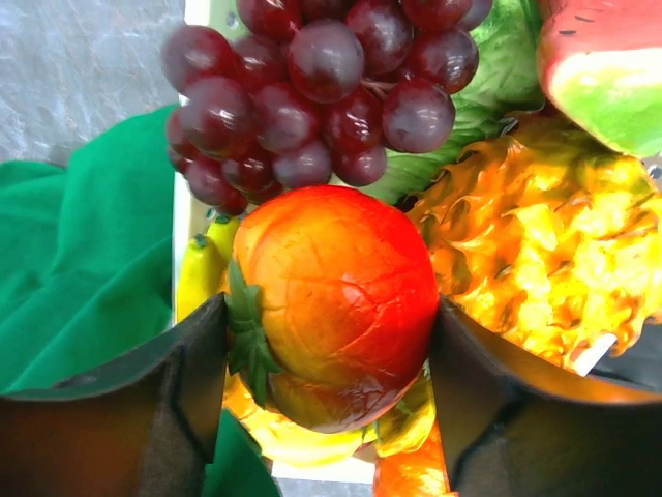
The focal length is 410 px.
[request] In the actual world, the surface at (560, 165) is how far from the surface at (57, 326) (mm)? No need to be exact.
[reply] Approx. 284 millimetres.
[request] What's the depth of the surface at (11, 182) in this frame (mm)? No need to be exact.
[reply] Approx. 305 millimetres.
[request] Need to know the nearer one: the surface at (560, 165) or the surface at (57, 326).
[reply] The surface at (560, 165).
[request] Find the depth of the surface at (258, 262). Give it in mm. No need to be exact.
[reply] Approx. 113 millimetres.
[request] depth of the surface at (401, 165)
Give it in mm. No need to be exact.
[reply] Approx. 185 millimetres.
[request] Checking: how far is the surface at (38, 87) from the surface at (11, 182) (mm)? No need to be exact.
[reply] Approx. 74 millimetres.
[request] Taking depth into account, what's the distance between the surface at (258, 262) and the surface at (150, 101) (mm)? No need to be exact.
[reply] Approx. 232 millimetres.
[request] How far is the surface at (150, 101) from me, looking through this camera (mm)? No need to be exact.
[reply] Approx. 285 millimetres.
